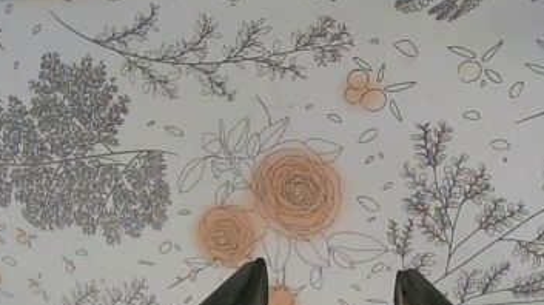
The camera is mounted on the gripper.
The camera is 22.3 centimetres above the table.
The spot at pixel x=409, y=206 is 0.0 centimetres above the table.
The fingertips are 9.7 centimetres off the table.
